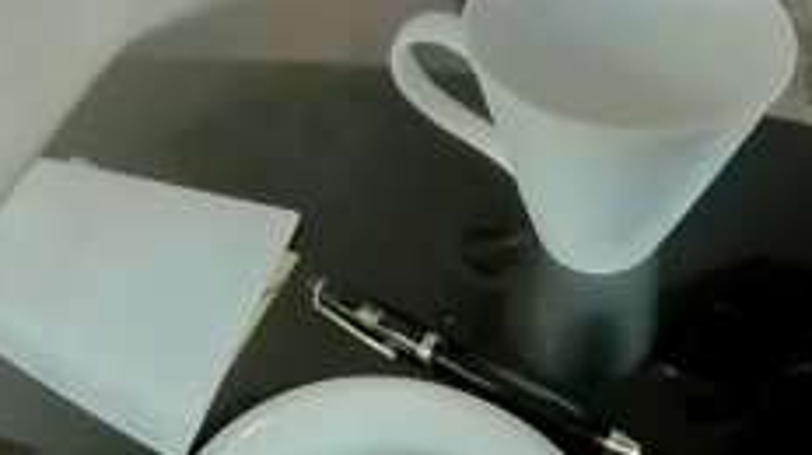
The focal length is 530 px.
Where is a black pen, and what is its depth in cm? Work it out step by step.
Position in the image: (369, 323)
Edges: (312, 297), (640, 446)
Apparent size = √((640 − 312)² + (446 − 297)²) = 360 px
Actual size ≈ 14.5 cm
Depth = focal length × actual size ÷ apparent size = 530 × 14.5 ÷ 360 = 21.3 cm
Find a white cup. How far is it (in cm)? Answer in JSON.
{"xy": [687, 47], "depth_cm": 15.3}
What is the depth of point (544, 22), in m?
0.161
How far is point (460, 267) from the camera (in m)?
0.223
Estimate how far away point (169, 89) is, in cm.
33.2
